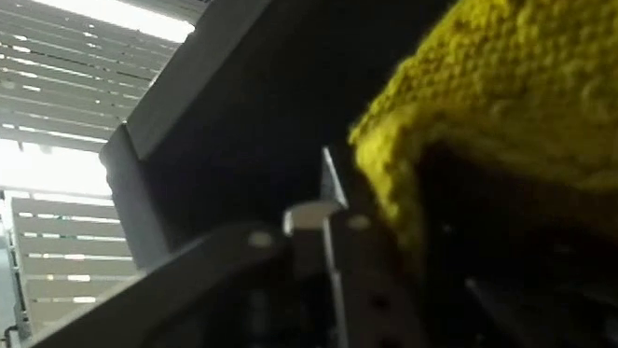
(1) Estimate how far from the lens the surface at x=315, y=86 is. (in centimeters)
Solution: around 28.7 cm
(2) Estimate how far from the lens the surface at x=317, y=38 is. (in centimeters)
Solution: around 26.4 cm
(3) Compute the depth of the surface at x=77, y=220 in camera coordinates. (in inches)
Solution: around 152.0 in
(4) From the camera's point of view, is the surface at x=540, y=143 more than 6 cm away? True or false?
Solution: true
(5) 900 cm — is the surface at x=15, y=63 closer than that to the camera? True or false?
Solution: true
